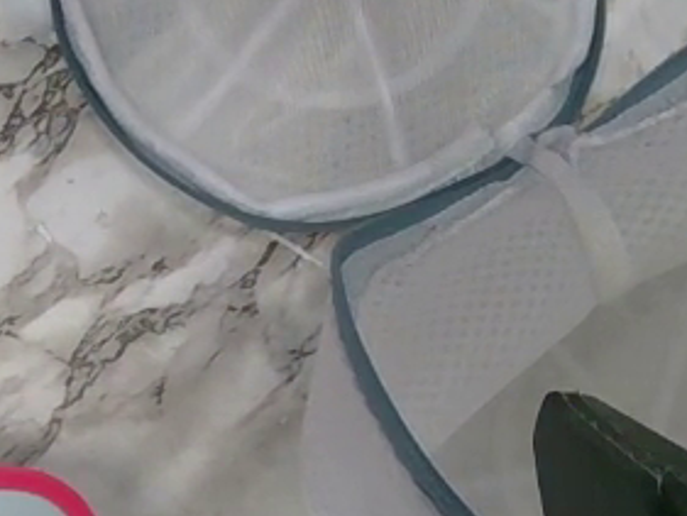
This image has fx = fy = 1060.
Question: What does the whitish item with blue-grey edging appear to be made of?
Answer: It appears to be made of a thin mesh fabric.

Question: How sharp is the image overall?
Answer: Somewhat soft and blurry

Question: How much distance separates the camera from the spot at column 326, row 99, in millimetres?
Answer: 317 mm.

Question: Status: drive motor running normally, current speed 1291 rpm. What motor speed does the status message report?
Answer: 1291 rpm

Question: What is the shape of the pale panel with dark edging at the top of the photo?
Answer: The visible part of the panel is rounded, like a circle or an oval.

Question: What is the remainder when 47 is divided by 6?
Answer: The remainder is 5

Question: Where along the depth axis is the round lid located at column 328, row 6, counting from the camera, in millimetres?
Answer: 321 mm.

